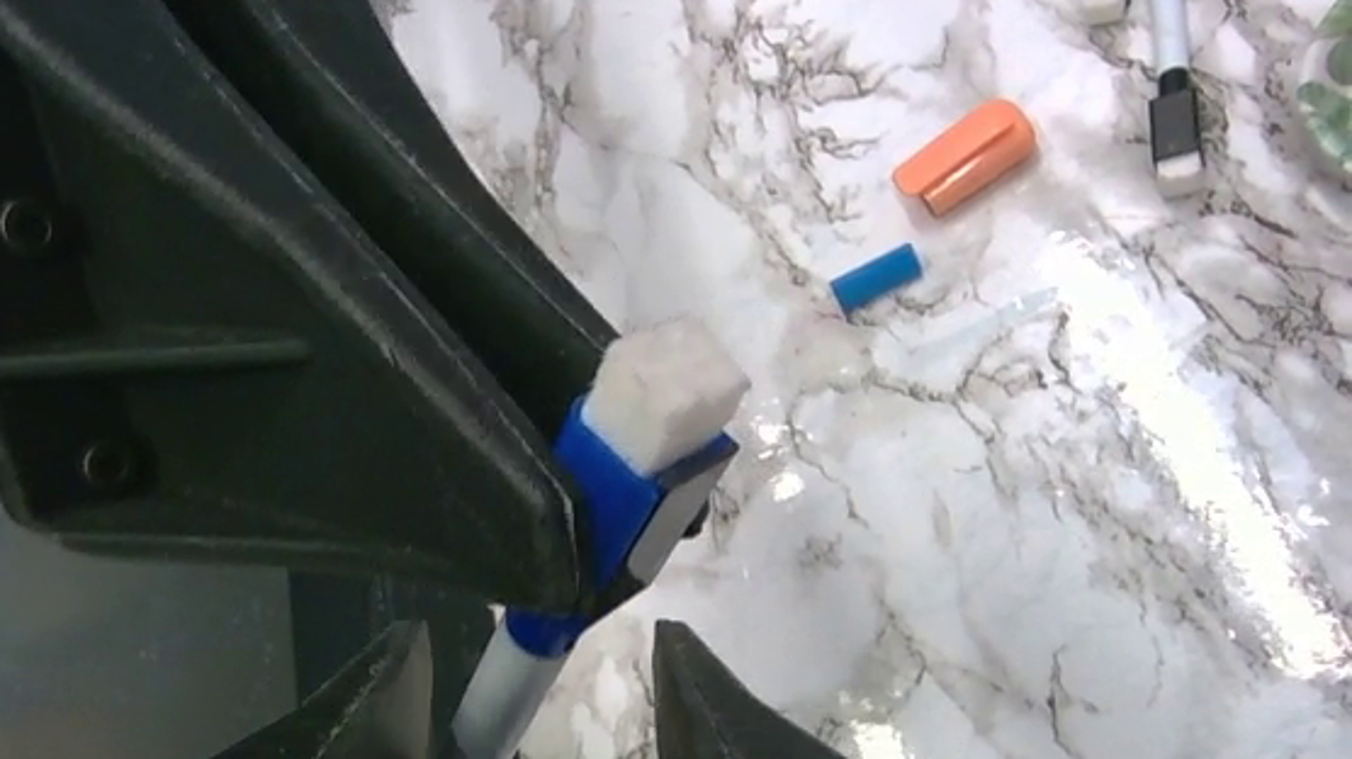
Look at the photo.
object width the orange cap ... 2.3 cm
